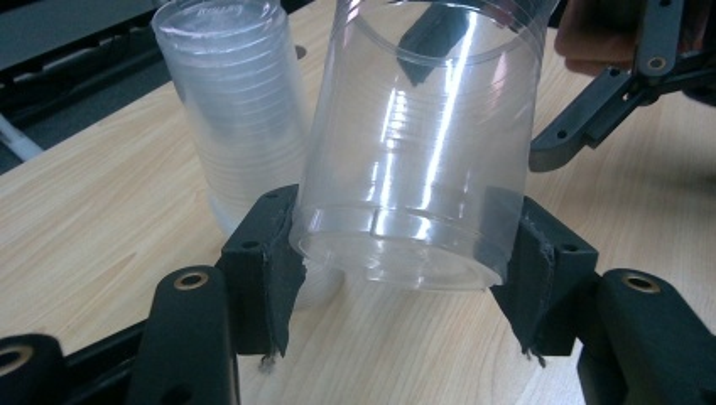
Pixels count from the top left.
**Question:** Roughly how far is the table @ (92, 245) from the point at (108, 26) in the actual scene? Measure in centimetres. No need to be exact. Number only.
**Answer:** 153

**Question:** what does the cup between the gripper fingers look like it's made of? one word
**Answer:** plastic

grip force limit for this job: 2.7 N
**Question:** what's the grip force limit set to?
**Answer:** the grip force limit is set to 2.7 N.

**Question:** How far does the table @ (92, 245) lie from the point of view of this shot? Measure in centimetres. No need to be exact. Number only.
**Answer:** 30

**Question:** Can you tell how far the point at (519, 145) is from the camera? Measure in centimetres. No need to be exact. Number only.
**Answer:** 8

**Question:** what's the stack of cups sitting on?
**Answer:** the stack of cups is sitting on a light wood-look table.

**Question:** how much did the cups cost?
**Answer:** i can't tell what the cups cost from a photo.

